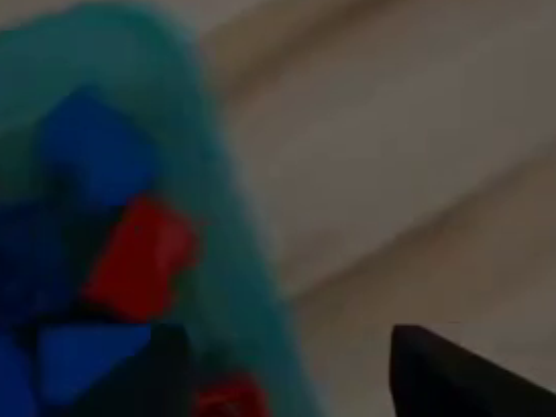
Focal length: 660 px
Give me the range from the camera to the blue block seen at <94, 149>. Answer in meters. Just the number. 0.181
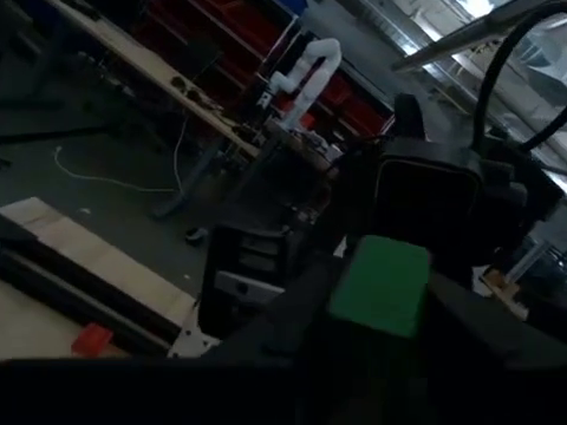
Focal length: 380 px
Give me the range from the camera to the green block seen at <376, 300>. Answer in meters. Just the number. 0.084
